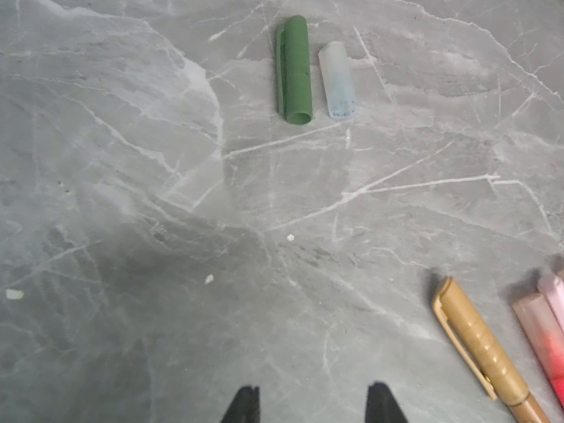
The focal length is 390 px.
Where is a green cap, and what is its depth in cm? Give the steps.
Pixel: (294, 72)
Opposite edges: (289, 16), (295, 124)
Size in pixels = sqrt((295 - 289)**2 + (124 - 16)**2) = 108 px
Actual size ~ 5.8 cm
Depth = focal length * actual size / size in pixels = 390 * 5.8 / 108 = 20.9 cm
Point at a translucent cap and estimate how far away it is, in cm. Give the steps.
Pixel: (337, 79)
Opposite edges: (330, 43), (345, 118)
Size in pixels = sqrt((345 - 330)**2 + (118 - 43)**2) = 76 px
Actual size ~ 4.0 cm
Depth = focal length * actual size / size in pixels = 390 * 4.0 / 76 = 20.5 cm
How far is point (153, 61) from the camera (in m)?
0.191
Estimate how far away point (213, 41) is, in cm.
20.4
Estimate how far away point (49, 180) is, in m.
0.161
